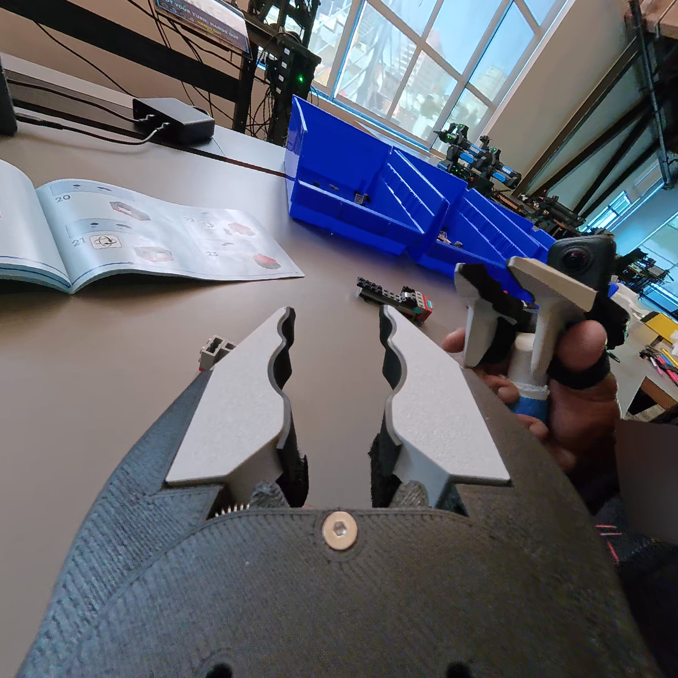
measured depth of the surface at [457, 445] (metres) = 0.07
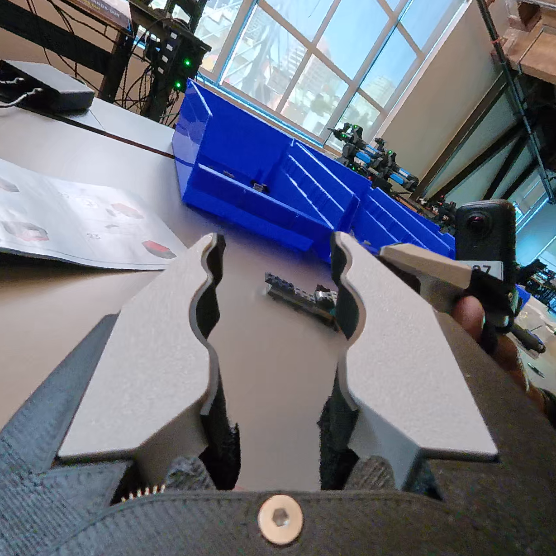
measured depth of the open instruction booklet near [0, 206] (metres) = 0.23
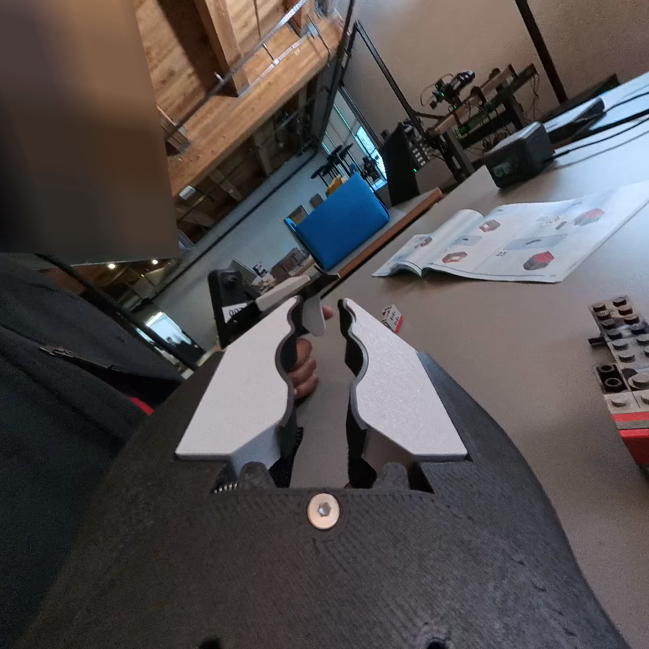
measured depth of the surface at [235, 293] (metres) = 0.37
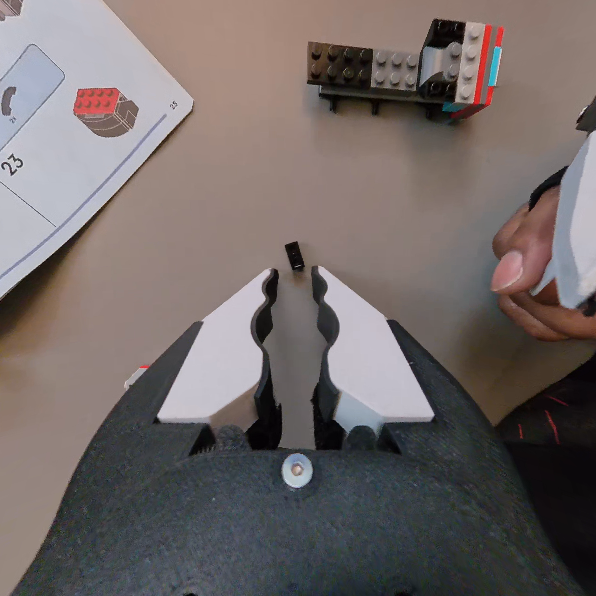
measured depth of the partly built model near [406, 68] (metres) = 0.13
